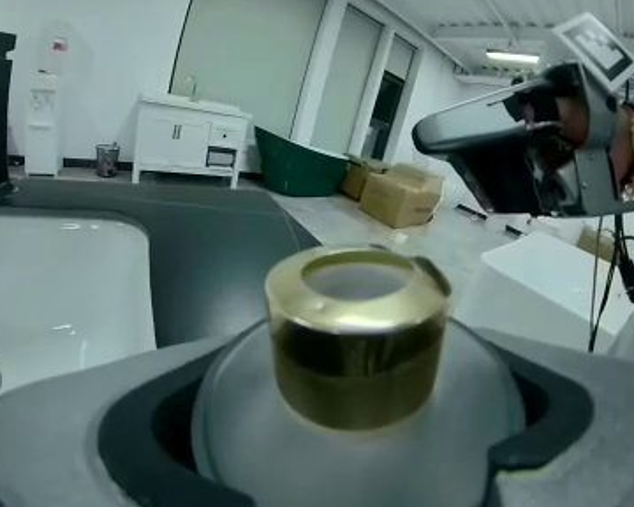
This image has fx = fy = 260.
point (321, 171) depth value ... 292.6 centimeters
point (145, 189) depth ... 35.5 centimeters
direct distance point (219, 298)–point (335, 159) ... 296.6 centimeters
